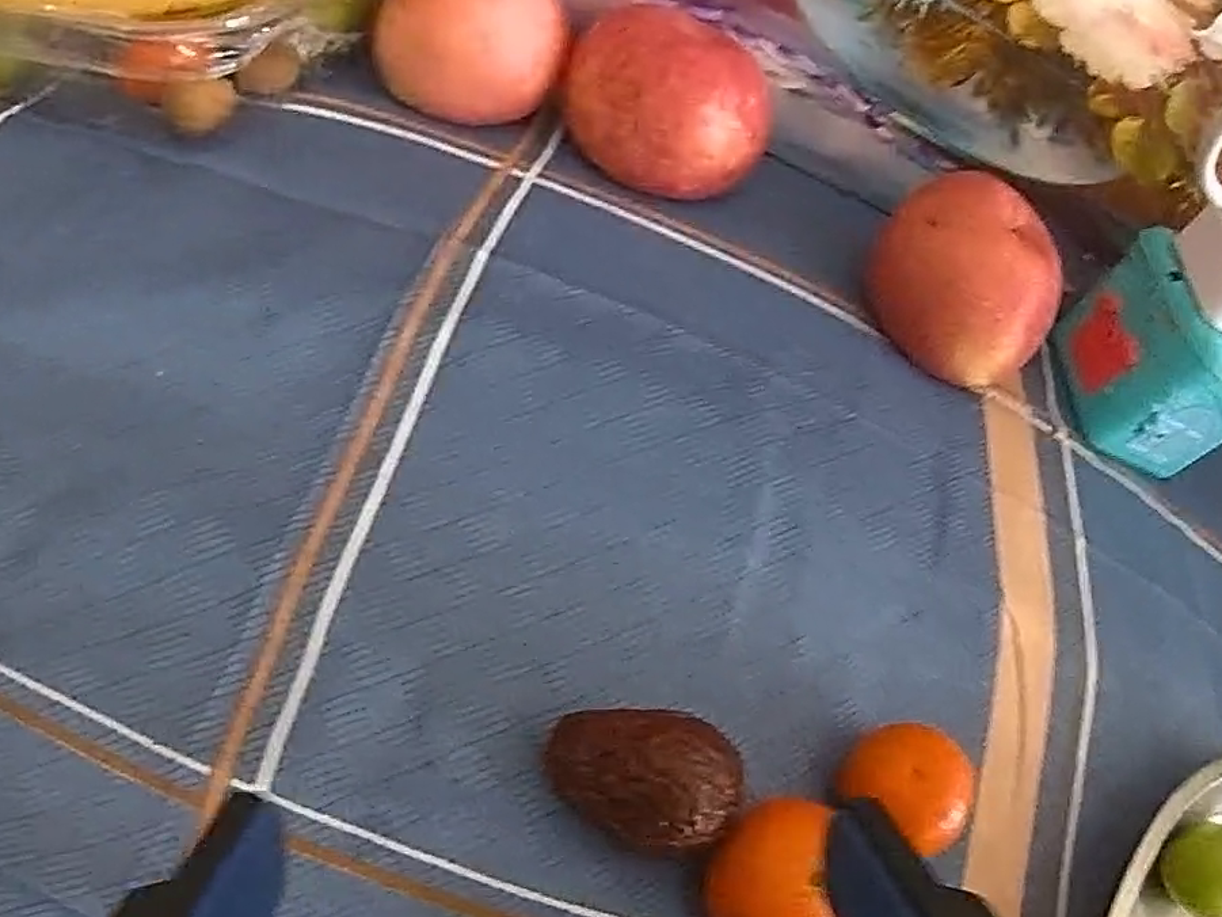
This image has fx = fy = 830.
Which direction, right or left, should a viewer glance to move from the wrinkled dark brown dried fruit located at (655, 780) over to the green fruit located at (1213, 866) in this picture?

right

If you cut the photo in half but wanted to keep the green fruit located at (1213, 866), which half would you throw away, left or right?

left

